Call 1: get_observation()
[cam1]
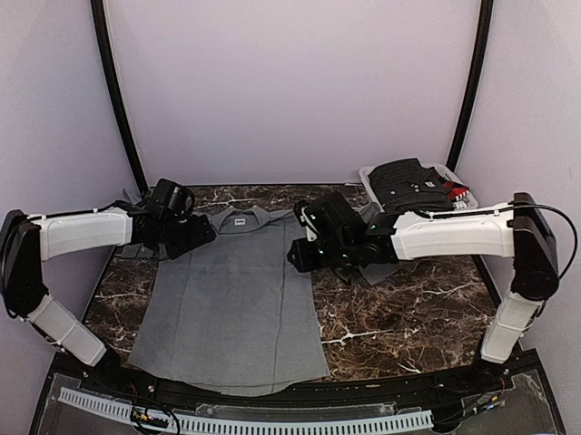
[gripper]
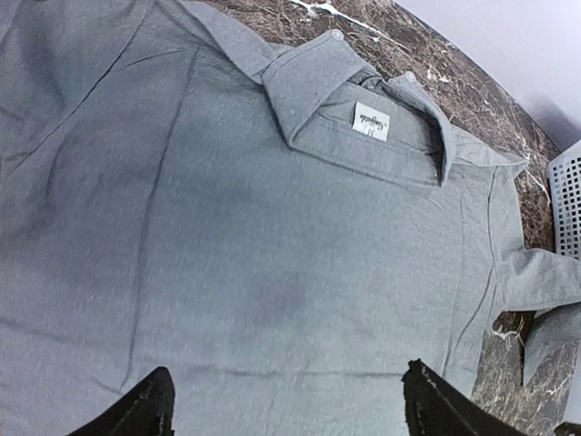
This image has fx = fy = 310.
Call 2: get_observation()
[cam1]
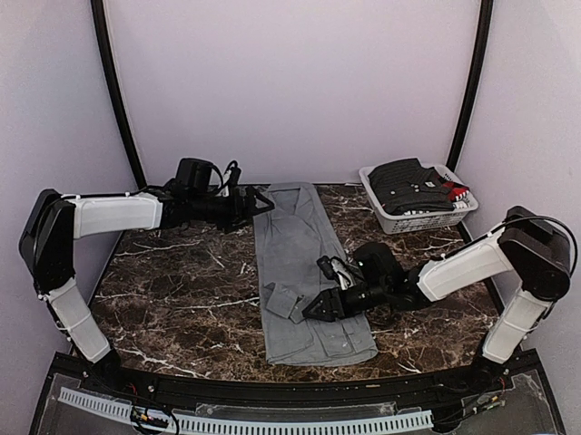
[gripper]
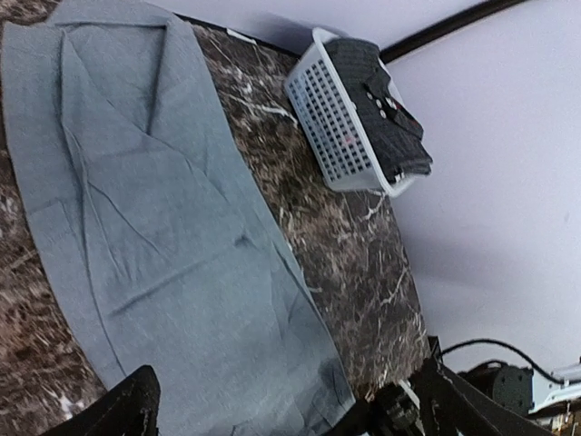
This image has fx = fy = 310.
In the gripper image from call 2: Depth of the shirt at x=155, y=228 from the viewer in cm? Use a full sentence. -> From the lens, the shirt at x=155, y=228 is about 23.9 cm away.
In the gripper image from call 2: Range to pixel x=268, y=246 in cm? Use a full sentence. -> From the look of it, pixel x=268, y=246 is 33.5 cm from the camera.
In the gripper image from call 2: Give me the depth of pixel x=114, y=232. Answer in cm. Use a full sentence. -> From where the picture was taken, pixel x=114, y=232 is about 21.1 cm away.
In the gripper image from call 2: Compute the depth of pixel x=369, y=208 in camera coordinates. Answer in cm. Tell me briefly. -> Pixel x=369, y=208 sits 57.8 cm from the camera.
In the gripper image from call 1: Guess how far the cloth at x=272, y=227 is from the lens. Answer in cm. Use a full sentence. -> From where the picture was taken, the cloth at x=272, y=227 is about 20.3 cm away.
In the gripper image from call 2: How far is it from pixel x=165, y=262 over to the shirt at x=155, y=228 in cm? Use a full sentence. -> The distance from pixel x=165, y=262 to the shirt at x=155, y=228 is 2.9 cm.
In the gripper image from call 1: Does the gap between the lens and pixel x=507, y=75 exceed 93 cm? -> no
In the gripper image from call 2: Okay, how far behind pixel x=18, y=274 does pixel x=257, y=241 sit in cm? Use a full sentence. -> The depth of pixel x=257, y=241 minus the depth of pixel x=18, y=274 comes out to 16.8 cm.
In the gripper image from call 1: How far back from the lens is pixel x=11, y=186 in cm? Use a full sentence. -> The estimated depth of pixel x=11, y=186 from the camera is 14.4 cm.
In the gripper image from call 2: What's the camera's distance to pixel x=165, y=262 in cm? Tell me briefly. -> The distance from the camera to pixel x=165, y=262 is 23.8 cm.
